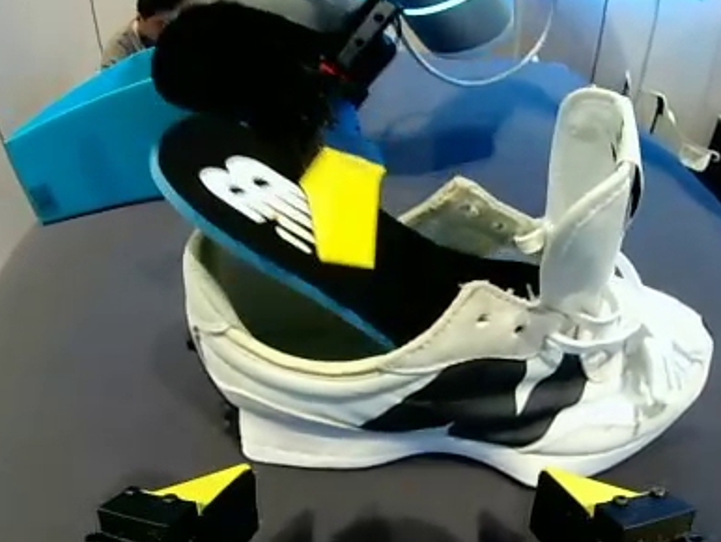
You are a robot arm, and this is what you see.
[request] Straight-line distance, the surface at (376, 99) to the surface at (456, 514)? Roughly is fine.
[reply] 23 inches
[request] Who's closer to the camera, the surface at (456, 514) or the surface at (376, 99)?
[reply] the surface at (456, 514)
[request] how far is the surface at (665, 501) from the surface at (432, 156) in real life
Roughly is fine.
[reply] 16 inches
[request] Out of the surface at (432, 156) and the surface at (277, 520), which is closer in?
[reply] the surface at (277, 520)
